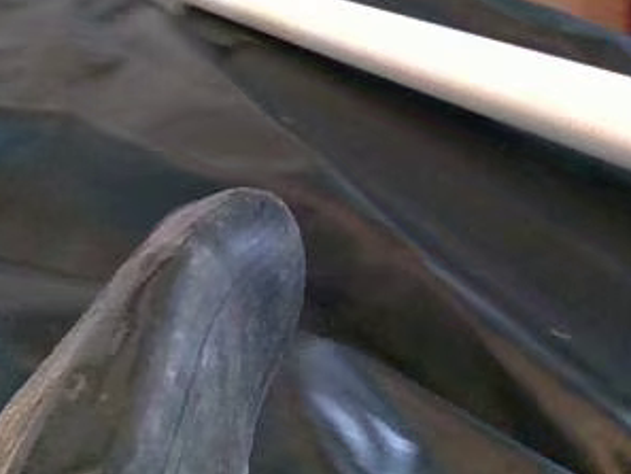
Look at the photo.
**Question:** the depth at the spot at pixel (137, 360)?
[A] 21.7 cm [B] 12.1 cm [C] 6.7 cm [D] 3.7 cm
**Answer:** C

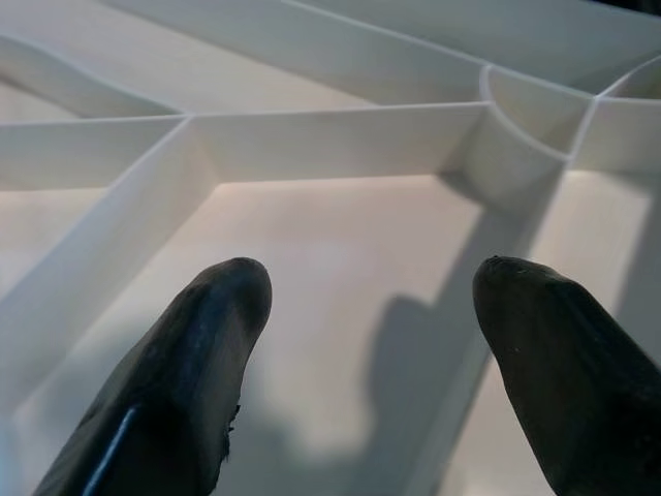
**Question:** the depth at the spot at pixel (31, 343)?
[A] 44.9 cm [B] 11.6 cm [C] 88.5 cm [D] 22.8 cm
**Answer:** B

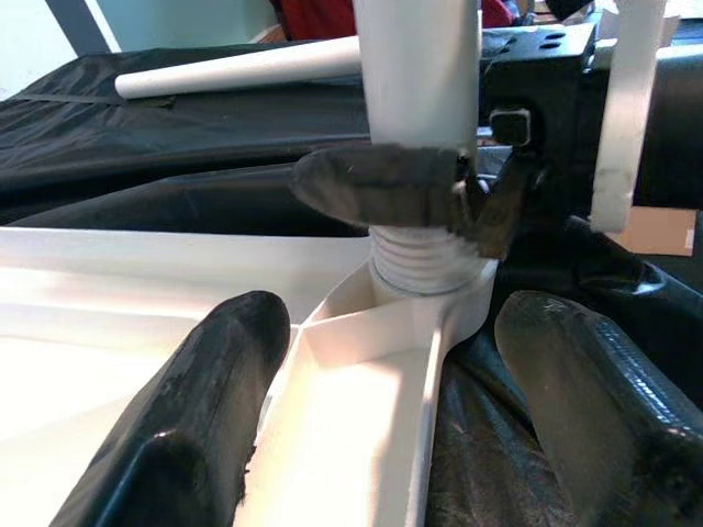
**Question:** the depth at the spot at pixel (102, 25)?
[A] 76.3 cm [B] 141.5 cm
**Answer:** A

